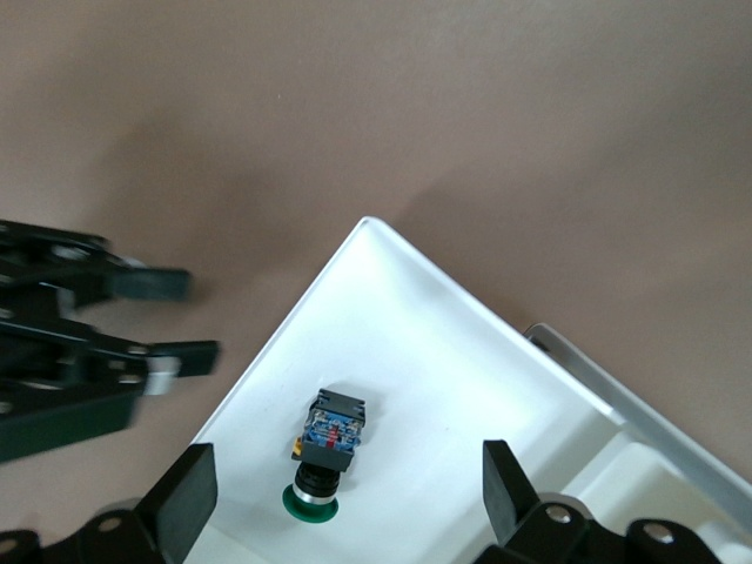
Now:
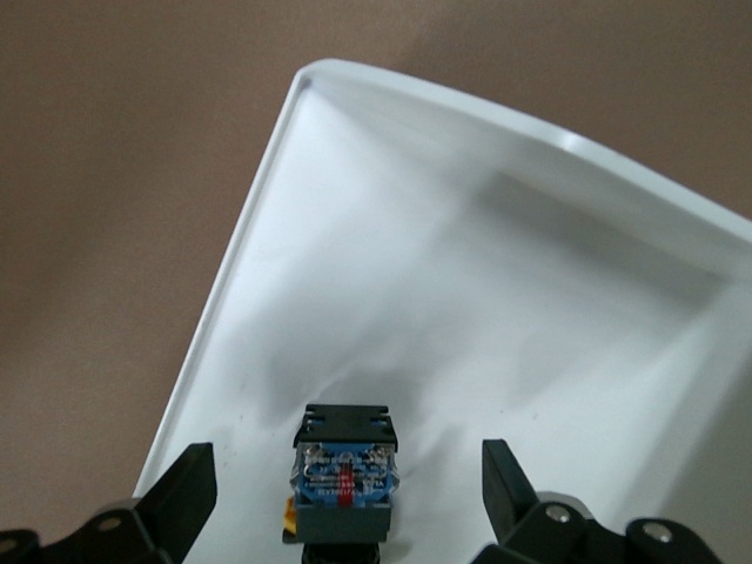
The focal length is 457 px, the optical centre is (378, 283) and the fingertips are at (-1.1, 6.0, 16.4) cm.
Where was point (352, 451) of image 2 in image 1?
[340, 420]
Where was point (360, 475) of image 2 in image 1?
[341, 433]
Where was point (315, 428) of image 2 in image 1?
[323, 402]
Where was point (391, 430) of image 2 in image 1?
[363, 414]
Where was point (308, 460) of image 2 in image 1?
[316, 418]
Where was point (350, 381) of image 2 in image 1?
[347, 382]
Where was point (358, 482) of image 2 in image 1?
[339, 437]
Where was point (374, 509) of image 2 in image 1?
[343, 453]
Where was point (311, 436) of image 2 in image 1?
[321, 406]
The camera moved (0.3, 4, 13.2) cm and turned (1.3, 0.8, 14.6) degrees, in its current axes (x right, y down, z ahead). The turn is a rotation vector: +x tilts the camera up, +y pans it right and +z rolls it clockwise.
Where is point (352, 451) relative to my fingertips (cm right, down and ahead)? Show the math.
Match in image 1: (340, 420)
Lens distortion: small, but the shift is too small to rely on once the turn is undone
Estimated depth ≈ 16.4 cm
Right of the camera = (x - centre x) * depth / focal length = (352 - 378) * 16.4 / 457 = -0.9 cm
Down from the camera = (y - centre y) * depth / focal length = (451 - 283) * 16.4 / 457 = 6.0 cm
Offset = (right, down, depth) - fingertips = (-0.9, 6.0, 16.4) - (-1.1, 6.0, 16.4) = (0.2, 0.0, 0.0) cm
Between the fingers? yes
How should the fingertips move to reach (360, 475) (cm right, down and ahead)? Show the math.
Match in image 1: (341, 433)
Lens distortion: small, but the shift is too small to rely on once the turn is undone
Estimated depth ≈ 16.2 cm
Right of the camera = (x - centre x) * depth / focal length = (360 - 378) * 16.2 / 457 = -0.6 cm
Down from the camera = (y - centre y) * depth / focal length = (475 - 283) * 16.2 / 457 = 6.8 cm
Offset = (right, down, depth) - fingertips = (-0.6, 6.8, 16.2) - (-1.1, 6.0, 16.4) = (0.5, 0.8, -0.2) cm
Between the fingers? yes
